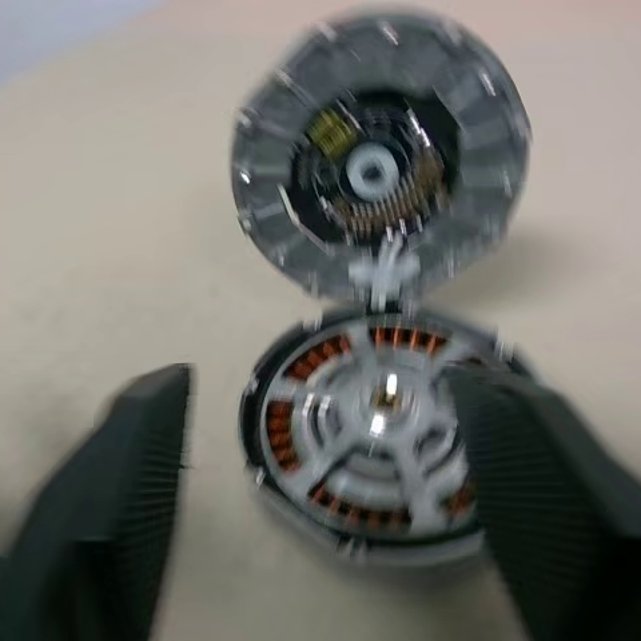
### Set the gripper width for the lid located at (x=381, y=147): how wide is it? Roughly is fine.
4 inches.

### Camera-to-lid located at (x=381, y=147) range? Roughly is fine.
7 inches.

